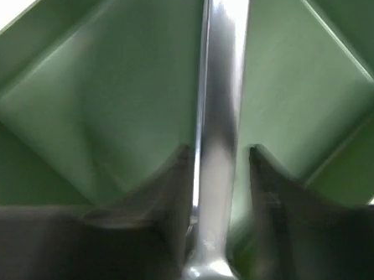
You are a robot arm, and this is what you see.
Question: Is the green drawer at [79, 73] within a radius of 0.043 m around the gripper fingertips?
Answer: nope

Question: In this image, is the silver wrench at [222, 57] less than 0.041 m from the tips of the fingers?
Answer: nope

